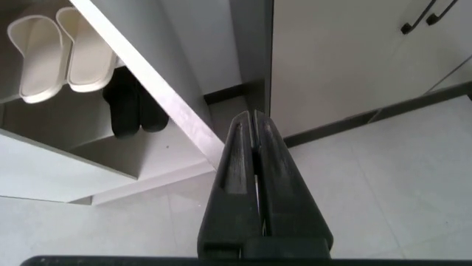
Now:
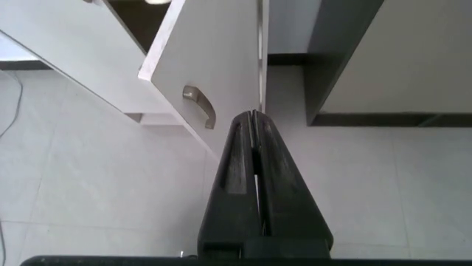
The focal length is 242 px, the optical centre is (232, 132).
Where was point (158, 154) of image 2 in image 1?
[121, 231]
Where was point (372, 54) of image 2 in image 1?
[290, 84]
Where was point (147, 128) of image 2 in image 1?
[102, 206]
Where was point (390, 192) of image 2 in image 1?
[364, 195]
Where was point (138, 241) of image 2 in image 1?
out of view
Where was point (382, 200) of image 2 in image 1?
[360, 206]
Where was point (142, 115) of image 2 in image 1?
[93, 197]
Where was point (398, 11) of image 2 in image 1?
[292, 46]
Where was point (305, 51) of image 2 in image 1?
[240, 82]
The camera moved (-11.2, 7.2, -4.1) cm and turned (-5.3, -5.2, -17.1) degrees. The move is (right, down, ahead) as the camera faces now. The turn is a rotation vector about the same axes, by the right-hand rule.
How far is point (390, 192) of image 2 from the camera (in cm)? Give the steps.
In image 1: (364, 195)
Lens distortion: small
Corrected for the turn = (364, 195) rotated by (5.3, 5.2, 17.1) degrees = (367, 214)
Disparity in x = 367 - 390 = -23 px
Pixels from centre = 367 - 232 = 135 px
Depth = (focal length · move right - pixels from centre · move ahead) / disparity = (242 · (-11.2) - 135 · (-4.1)) / (-23) = (-2710.4 - (-553.5)) / (-23) = -2156.9 / (-23) = 93.8 cm
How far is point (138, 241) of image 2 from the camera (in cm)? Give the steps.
In image 1: out of view, so can't triangulate
Depth ≈ 98.3 cm
